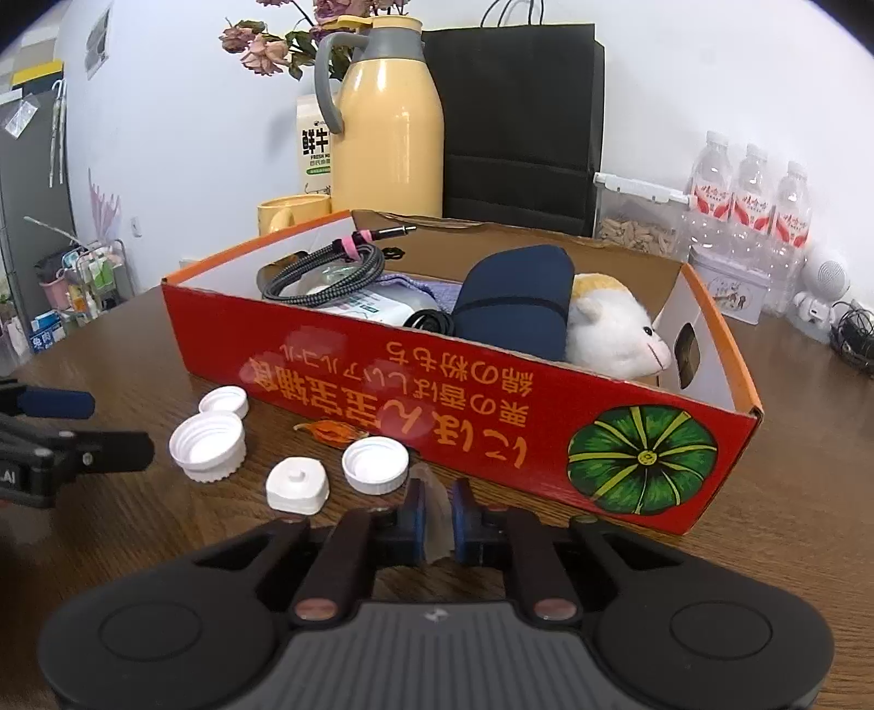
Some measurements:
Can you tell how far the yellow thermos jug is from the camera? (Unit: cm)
37.3
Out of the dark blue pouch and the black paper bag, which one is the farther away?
black paper bag
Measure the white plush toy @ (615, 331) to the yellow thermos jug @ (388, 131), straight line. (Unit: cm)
34.4
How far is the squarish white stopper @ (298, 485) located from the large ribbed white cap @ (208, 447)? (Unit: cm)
5.3
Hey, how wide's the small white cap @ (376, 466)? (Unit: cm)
3.0
